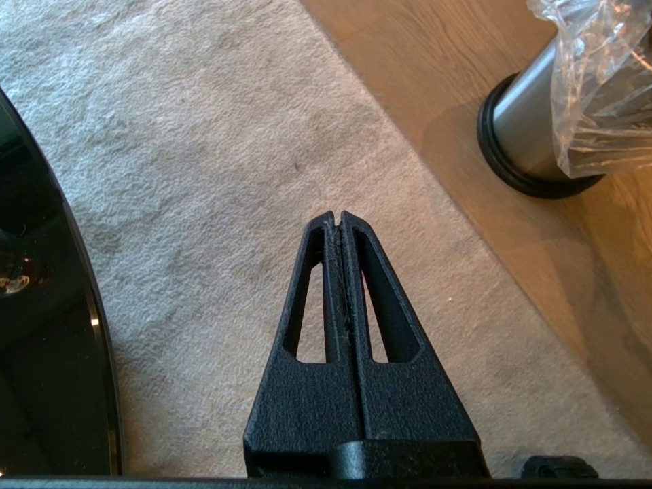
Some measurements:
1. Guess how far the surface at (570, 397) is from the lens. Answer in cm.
The surface at (570, 397) sits about 69.8cm away.
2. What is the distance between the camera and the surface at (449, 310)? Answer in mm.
The surface at (449, 310) sits about 716mm away.
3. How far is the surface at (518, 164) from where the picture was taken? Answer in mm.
Somewhere near 741mm.
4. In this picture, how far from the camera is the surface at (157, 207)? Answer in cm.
It's about 72.5cm away.
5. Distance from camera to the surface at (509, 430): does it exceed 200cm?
no
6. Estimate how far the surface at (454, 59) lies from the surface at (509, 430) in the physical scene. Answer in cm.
approx 63.5cm
